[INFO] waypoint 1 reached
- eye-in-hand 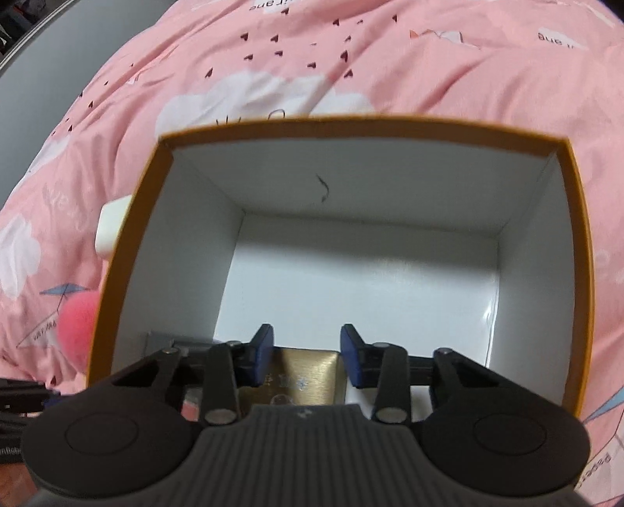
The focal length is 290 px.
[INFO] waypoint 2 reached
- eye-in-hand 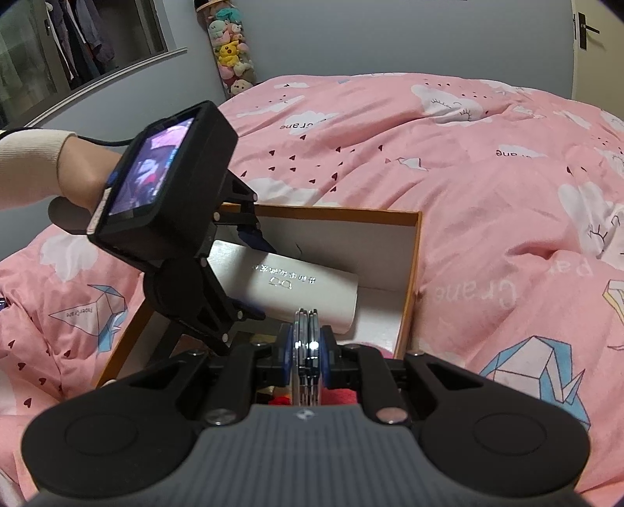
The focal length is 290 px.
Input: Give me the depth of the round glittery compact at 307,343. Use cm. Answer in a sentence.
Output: I'd estimate 11.3 centimetres.
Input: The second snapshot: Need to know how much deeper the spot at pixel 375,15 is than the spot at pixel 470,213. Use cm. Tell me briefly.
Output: About 106.0 centimetres further away.
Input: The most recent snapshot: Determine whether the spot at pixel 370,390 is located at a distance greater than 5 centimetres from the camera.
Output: yep
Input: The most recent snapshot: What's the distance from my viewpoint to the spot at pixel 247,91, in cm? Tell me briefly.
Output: 107.1 centimetres, roughly.
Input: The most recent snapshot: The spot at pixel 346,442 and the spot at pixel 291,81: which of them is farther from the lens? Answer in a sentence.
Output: That would be the spot at pixel 291,81.
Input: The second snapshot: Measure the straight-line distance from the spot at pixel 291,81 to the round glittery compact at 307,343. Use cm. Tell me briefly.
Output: 133.6 centimetres or so.
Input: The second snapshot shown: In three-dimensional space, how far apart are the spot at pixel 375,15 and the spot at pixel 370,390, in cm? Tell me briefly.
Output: Looks like 211.0 centimetres.
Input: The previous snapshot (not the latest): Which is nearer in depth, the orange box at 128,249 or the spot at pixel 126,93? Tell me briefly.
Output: Closer: the orange box at 128,249
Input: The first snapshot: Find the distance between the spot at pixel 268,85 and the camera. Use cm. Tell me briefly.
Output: 26.0 centimetres.
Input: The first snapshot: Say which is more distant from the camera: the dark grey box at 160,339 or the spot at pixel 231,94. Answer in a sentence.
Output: The spot at pixel 231,94 is farther.
